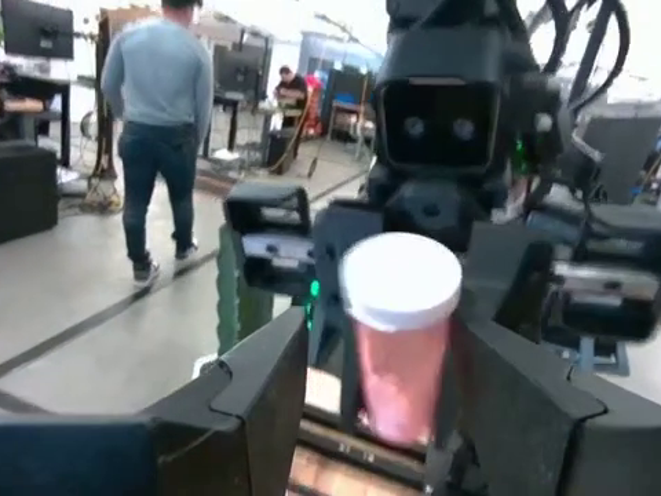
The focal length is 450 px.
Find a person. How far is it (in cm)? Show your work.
Position in the image: (165, 126)
Endpoints: (118, 147), (207, 132)
Apparent size = √((207 − 118)² + (147 − 132)²) = 90 px
Physical size ≈ 47.9 cm
Distance = focal length × physical size / apparent size = 450 × 47.9 / 90 = 239.5 cm
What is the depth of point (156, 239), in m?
3.354
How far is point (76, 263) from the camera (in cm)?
277.9
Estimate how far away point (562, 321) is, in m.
0.208
